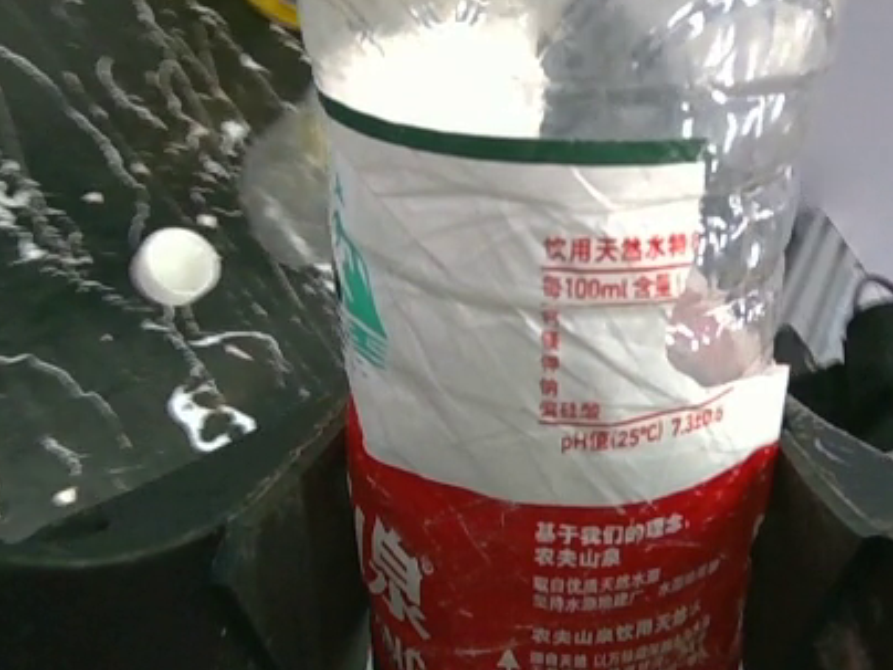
Would a 80mm slot accommodate the white cap near (175, 268) widthwise?
(1) No
(2) Yes
2
If I'm looking through this camera, how far away is the red label near (558, 640)?
(1) 150mm
(2) 430mm
(3) 254mm
(4) 89mm
4
